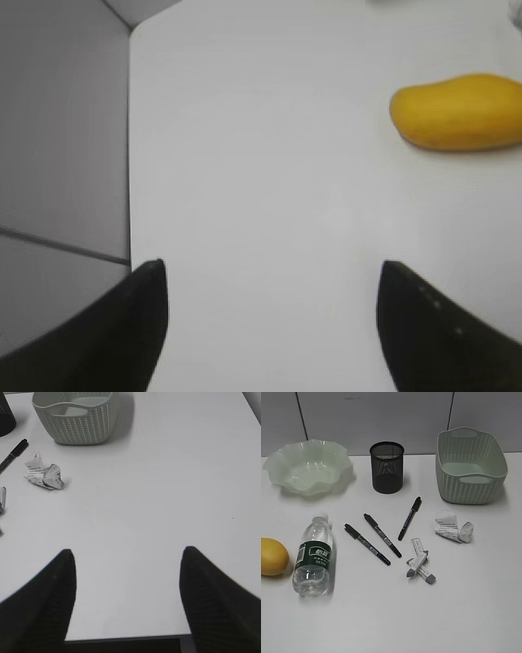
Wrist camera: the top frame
### According to the camera on the gripper, do we move up or down to point at the mango at (459, 111)?
Up

### Forward gap along the gripper's axis between gripper tips and the mango at (459, 111)?
Around 22.0 cm

### Relative to my gripper, is the mango at (459, 111) on the left or the right?
Right

